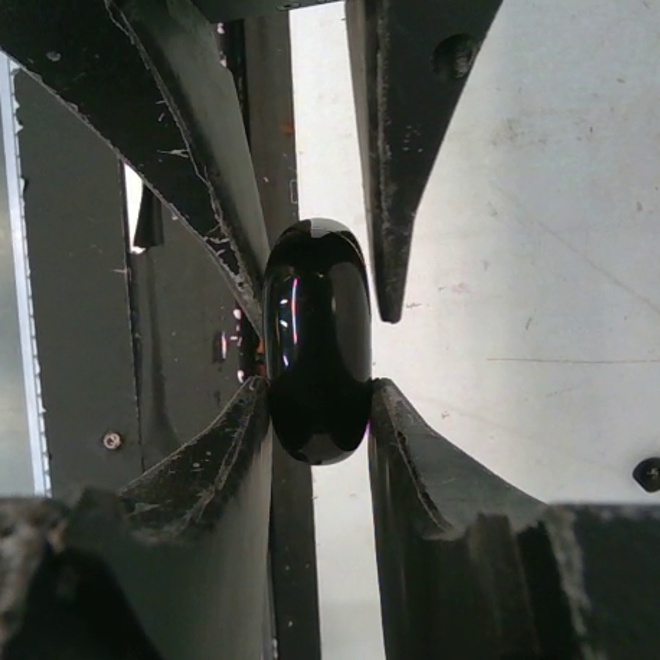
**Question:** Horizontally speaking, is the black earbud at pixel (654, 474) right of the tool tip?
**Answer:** Yes.

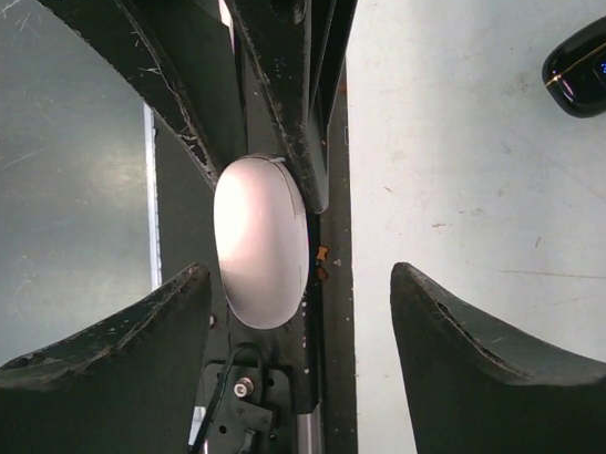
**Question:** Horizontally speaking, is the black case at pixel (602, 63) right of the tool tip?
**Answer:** Yes.

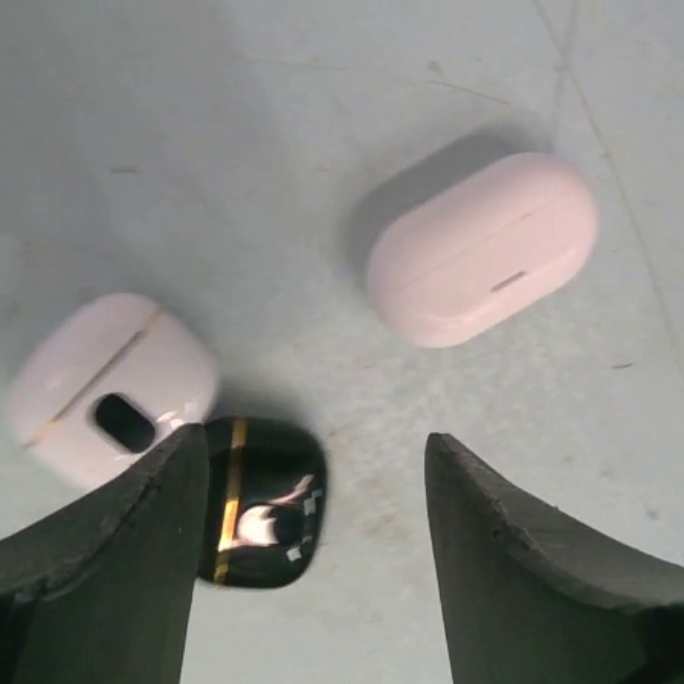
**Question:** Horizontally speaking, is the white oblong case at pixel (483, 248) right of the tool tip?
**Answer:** Yes.

